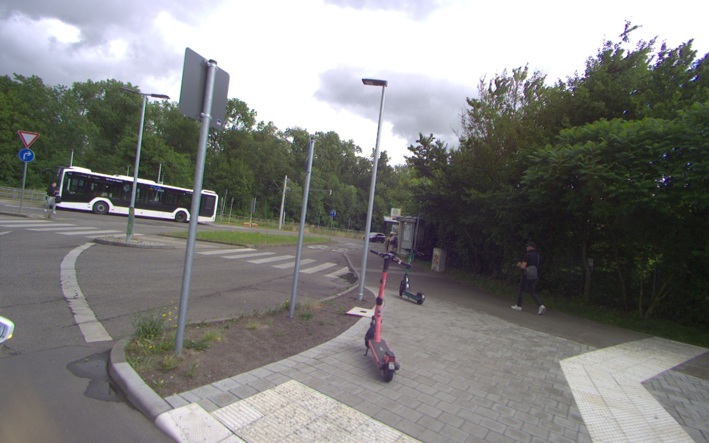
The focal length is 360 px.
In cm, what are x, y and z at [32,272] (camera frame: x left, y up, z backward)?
(616, -75, -693)

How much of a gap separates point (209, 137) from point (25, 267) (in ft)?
21.6

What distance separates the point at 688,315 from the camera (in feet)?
32.0

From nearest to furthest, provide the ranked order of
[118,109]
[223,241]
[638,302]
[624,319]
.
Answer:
1. [624,319]
2. [638,302]
3. [223,241]
4. [118,109]

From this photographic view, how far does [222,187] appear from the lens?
3043 inches

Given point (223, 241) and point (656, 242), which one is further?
point (223, 241)

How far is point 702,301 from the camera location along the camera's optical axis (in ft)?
30.6

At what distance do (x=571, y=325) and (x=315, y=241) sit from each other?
22551mm

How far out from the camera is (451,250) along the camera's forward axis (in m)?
21.4

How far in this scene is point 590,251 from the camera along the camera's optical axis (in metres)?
13.9

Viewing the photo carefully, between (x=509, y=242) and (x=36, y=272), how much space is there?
1425 cm

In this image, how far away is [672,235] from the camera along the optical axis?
29.8 ft

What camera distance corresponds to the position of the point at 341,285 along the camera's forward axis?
36.5ft

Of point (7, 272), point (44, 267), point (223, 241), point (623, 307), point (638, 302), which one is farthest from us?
point (223, 241)

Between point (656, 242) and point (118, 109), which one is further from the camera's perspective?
point (118, 109)

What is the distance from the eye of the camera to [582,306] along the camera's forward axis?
11111 millimetres

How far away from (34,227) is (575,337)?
18.5 metres

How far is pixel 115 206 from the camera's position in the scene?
2743 centimetres

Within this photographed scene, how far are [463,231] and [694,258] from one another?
9.69 m

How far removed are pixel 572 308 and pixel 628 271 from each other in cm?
394

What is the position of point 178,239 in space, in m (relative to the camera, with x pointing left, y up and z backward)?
(8.56, -0.36, -17.55)

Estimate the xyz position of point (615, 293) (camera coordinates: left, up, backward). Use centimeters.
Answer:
(-853, -197, -1201)

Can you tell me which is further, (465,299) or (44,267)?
(465,299)
